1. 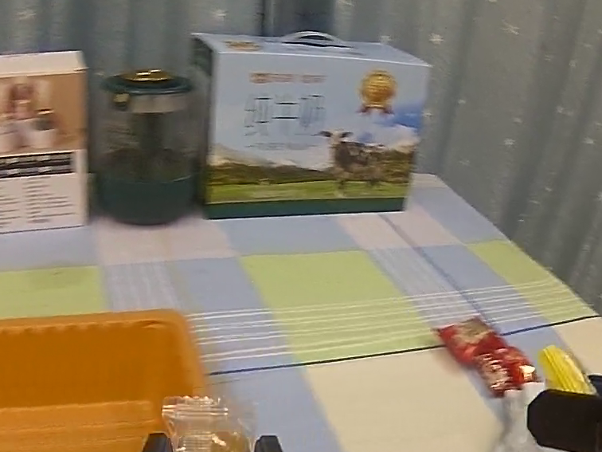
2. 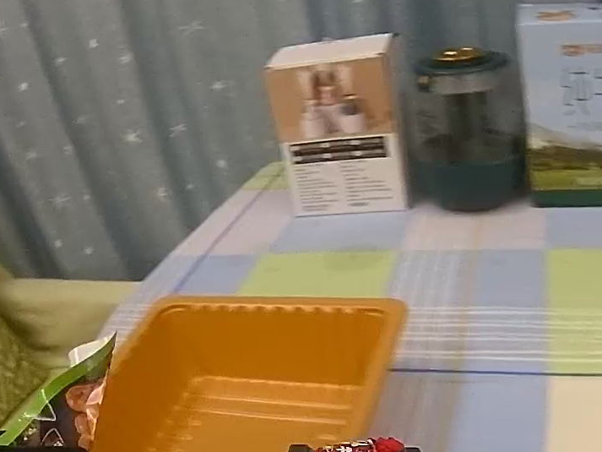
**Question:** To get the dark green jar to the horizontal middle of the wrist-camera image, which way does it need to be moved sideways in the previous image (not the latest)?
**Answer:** right

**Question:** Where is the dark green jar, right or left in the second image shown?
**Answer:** right

